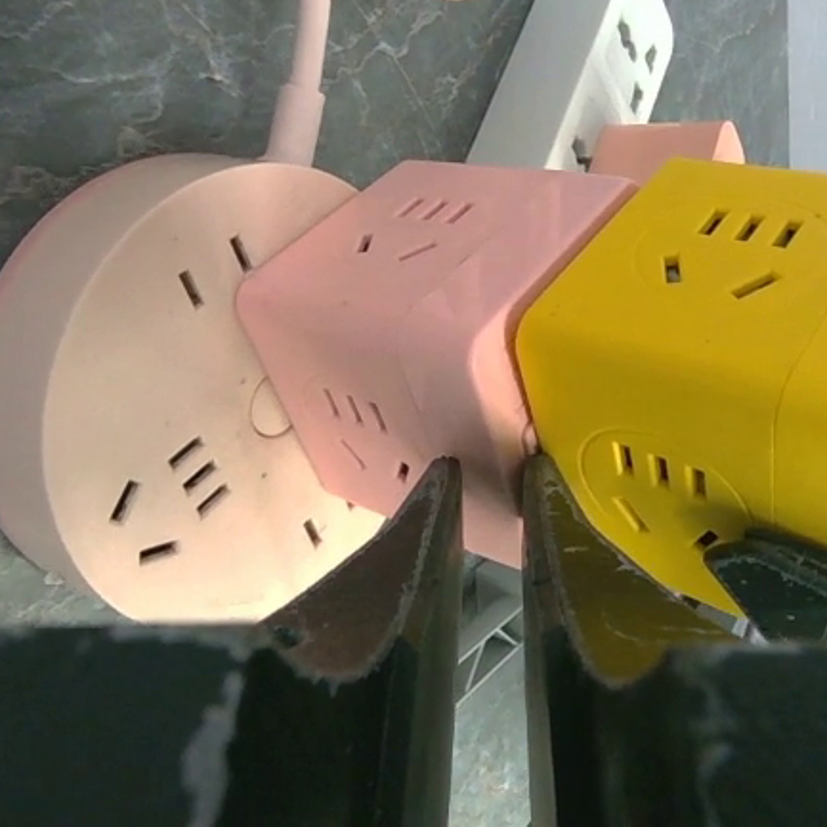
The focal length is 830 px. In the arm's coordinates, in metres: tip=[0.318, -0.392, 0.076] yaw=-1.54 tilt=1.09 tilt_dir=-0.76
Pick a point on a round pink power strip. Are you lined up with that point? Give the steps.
Round pink power strip: pixel (148, 484)
Spot straight below the gripper: (485, 474)
Offset right in the image: about -0.033 m
Offset up in the image: about -0.004 m
Image right, in the arm's axes = (cos(yaw), sin(yaw)) = (cos(-1.54), sin(-1.54)) = (0.031, -1.000)
Image up, in the arm's axes = (-sin(yaw), cos(yaw)) = (1.000, 0.031)
Move = offset right * image right + offset up * image up = -0.033 * (0.031, -1.000) + (-0.004) * (1.000, 0.031) = (-0.005, 0.033) m
Goal = tip + move = (0.318, -0.392) + (-0.005, 0.033) = (0.313, -0.359) m
Length of the move = sqrt((-0.005)^2 + 0.033^2) = 0.033 m
Lined up (within 0.02 m)? 0.033 >= 0.02, so no
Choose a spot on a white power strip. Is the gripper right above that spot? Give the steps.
White power strip: pixel (587, 63)
Spot straight below the gripper: (485, 474)
Offset right in the image: about 0.127 m
Offset up in the image: about 0.090 m
Image right, in the arm's axes = (cos(yaw), sin(yaw)) = (cos(-1.54), sin(-1.54)) = (0.031, -1.000)
Image up, in the arm's axes = (-sin(yaw), cos(yaw)) = (1.000, 0.031)
Move = offset right * image right + offset up * image up = 0.127 * (0.031, -1.000) + 0.090 * (1.000, 0.031) = (0.094, -0.124) m
Goal = tip + move = (0.318, -0.392) + (0.094, -0.124) = (0.412, -0.516) m
Length of the move = sqrt(0.094^2 + (-0.124)^2) = 0.156 m
Lined up (within 0.02 m)? 0.156 >= 0.02, so no
